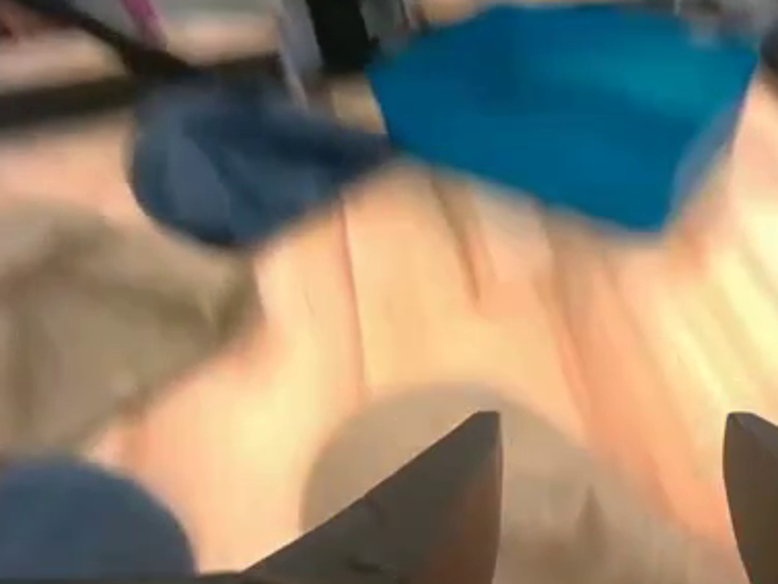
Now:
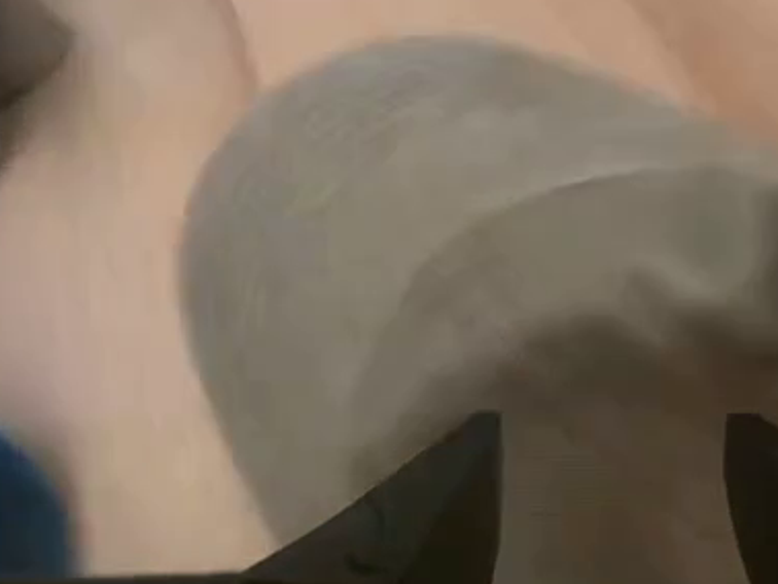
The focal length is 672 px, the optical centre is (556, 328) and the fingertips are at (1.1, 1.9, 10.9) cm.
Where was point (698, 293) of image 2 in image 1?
[552, 523]
